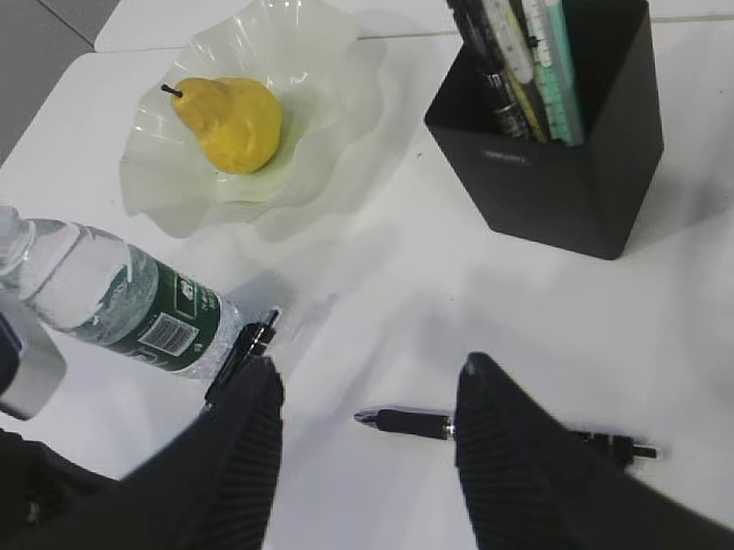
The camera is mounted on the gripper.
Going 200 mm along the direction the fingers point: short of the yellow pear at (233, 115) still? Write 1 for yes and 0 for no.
1
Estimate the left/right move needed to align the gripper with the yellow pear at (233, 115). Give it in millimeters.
left: 89
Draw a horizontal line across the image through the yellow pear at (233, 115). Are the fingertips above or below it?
below
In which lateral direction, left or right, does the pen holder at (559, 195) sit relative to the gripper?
right
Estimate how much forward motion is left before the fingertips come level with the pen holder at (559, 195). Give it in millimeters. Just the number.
132
